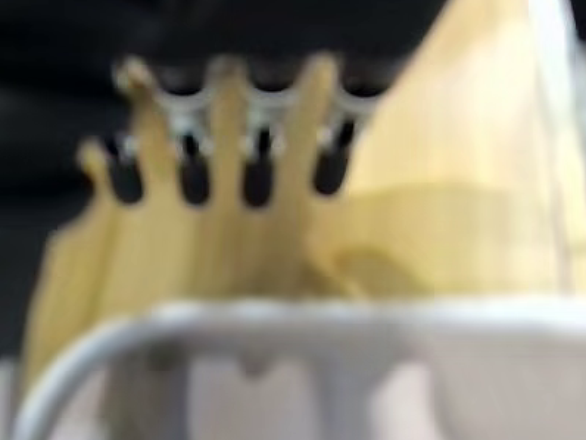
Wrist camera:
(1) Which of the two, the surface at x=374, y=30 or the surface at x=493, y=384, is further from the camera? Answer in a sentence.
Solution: I think the surface at x=493, y=384.
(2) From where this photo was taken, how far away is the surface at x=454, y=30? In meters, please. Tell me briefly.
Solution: About 0.173m.
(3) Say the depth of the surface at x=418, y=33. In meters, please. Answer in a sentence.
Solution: It's 0.087m away.
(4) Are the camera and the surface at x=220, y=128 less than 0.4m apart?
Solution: yes
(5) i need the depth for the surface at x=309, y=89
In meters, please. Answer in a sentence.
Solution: The camera is 0.198m from the surface at x=309, y=89.
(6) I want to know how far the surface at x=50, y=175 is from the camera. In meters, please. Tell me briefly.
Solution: Estimated at 0.055m.
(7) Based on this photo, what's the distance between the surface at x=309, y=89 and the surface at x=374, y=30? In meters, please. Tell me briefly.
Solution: Around 0.118m.
